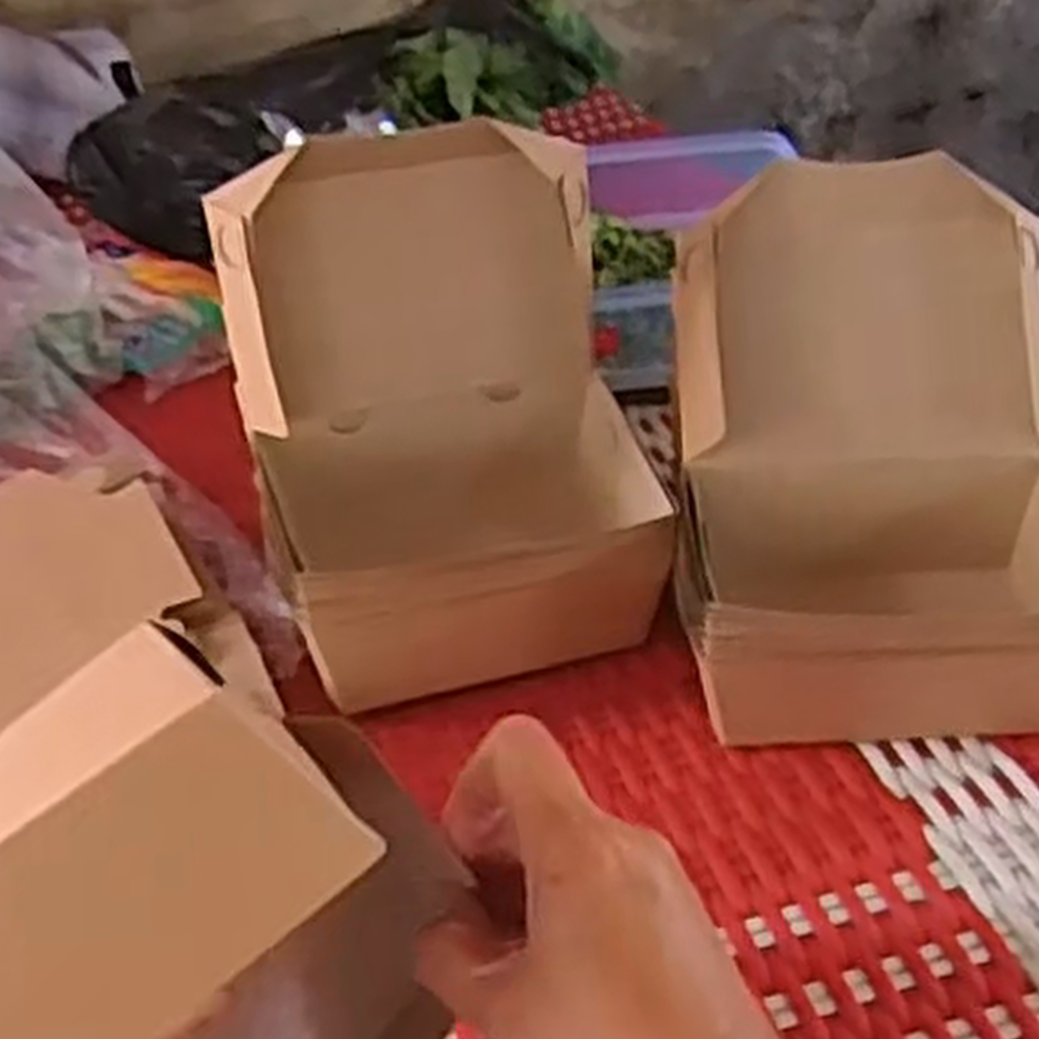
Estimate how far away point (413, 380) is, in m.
0.479
